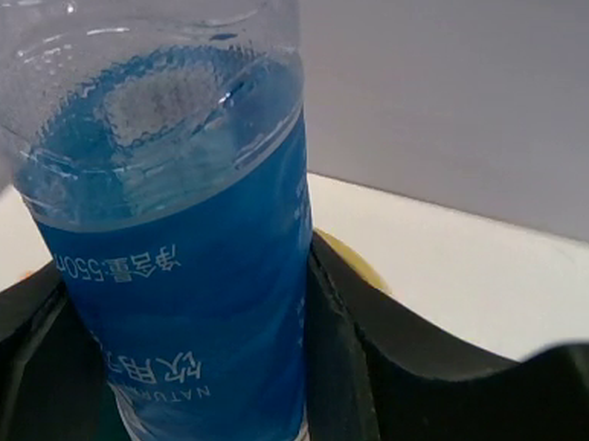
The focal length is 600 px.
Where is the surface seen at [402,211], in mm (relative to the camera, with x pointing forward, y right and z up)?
(785, 136, 13)

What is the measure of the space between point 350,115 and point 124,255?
0.665 meters

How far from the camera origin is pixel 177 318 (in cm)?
10.4

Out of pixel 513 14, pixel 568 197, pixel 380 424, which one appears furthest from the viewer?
pixel 568 197

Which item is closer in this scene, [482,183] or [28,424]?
[28,424]

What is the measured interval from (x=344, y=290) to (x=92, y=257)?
43 mm

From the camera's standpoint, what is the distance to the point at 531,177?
0.682 m

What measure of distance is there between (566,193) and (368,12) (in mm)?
290

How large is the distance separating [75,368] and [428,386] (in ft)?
0.230

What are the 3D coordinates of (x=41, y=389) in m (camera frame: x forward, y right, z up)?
(0.086, -0.037, -0.025)

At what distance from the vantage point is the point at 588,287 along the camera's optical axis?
2.242 feet

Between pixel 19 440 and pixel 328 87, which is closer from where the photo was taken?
pixel 19 440

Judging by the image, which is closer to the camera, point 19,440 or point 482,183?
point 19,440

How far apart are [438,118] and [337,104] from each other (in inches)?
4.88

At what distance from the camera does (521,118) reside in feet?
2.075

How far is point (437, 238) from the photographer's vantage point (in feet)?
2.464

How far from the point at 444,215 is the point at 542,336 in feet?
0.611

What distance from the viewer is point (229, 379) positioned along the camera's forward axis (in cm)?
11.7

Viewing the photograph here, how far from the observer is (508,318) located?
26.39 inches

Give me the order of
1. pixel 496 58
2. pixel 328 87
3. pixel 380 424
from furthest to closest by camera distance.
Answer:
pixel 328 87
pixel 496 58
pixel 380 424

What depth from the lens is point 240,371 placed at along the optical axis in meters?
0.118

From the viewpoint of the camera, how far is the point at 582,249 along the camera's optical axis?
0.716 metres

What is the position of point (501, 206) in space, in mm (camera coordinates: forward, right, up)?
(732, 242, 17)
